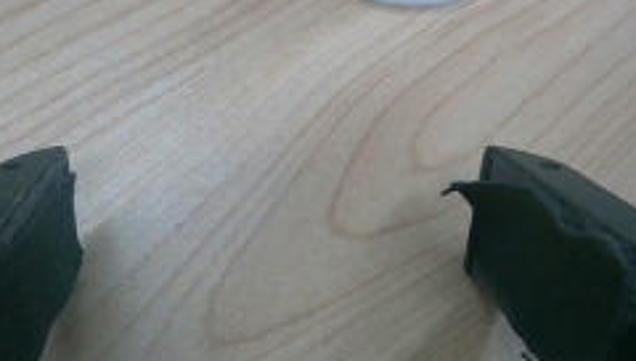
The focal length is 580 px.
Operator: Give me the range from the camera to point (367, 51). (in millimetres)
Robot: 131 mm
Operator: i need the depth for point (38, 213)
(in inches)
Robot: 2.9 in
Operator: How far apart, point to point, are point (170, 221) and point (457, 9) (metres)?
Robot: 0.083 m
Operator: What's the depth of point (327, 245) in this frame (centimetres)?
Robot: 10.9 cm
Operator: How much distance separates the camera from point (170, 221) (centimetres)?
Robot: 10.7 cm
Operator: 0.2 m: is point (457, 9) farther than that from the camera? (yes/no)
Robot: no
